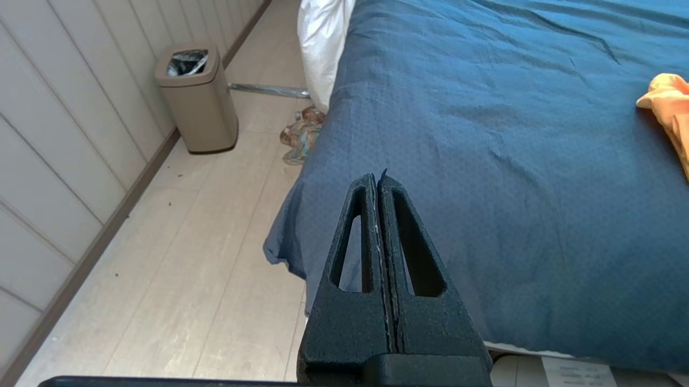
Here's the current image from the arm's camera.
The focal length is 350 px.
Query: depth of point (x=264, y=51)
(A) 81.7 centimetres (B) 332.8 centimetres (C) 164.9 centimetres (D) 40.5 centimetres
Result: C
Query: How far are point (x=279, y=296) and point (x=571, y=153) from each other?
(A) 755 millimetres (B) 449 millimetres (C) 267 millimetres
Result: A
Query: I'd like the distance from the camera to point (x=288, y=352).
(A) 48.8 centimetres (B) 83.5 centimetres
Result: B
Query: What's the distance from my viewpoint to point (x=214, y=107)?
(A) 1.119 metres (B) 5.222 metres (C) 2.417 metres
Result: A
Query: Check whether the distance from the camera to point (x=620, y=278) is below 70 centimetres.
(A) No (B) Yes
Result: B
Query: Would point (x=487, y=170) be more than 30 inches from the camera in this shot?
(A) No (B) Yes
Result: A
